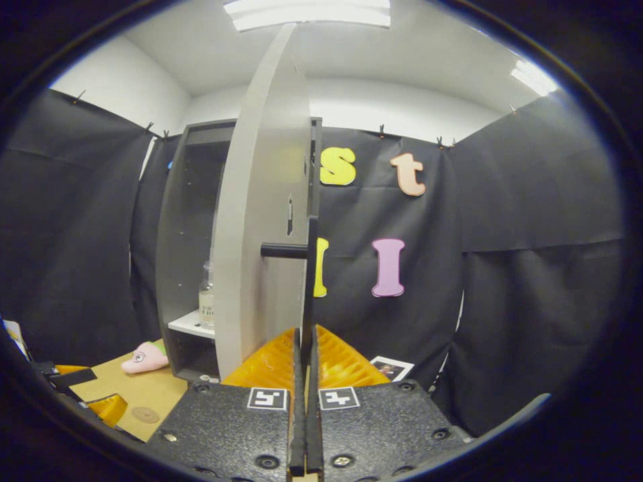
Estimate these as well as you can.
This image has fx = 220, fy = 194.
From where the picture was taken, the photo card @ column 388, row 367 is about 25.5 inches away.
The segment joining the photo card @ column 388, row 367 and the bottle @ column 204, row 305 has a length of 26.9 inches.
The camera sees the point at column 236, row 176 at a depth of 4.1 inches.
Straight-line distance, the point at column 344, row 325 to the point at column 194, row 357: 25.2 inches.
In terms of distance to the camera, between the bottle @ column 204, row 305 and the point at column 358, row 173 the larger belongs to the point at column 358, row 173.
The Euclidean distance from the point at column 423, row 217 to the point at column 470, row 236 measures 10.8 inches.
